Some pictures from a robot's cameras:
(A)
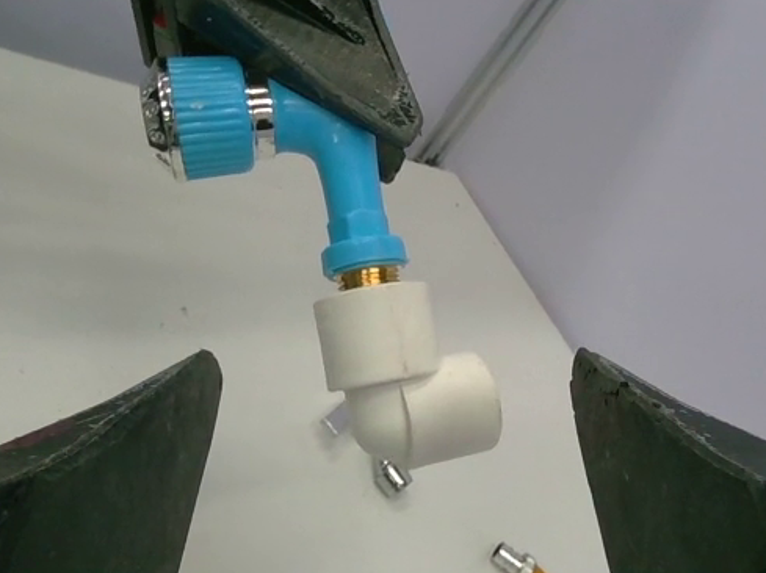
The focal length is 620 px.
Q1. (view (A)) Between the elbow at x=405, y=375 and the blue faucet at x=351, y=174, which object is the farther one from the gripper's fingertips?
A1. blue faucet

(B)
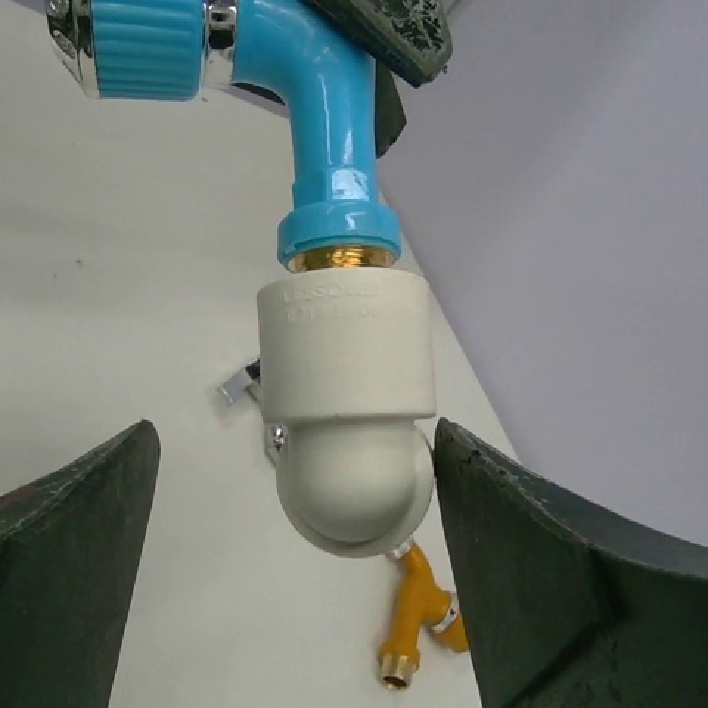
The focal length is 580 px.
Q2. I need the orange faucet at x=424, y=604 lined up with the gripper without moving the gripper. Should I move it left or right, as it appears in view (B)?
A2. left

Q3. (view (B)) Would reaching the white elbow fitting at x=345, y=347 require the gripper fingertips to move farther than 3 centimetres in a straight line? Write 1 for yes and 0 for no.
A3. 1

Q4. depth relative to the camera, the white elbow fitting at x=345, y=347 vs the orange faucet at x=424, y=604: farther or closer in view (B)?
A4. closer

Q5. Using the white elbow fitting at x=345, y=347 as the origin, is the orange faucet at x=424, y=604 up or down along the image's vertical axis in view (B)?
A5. down

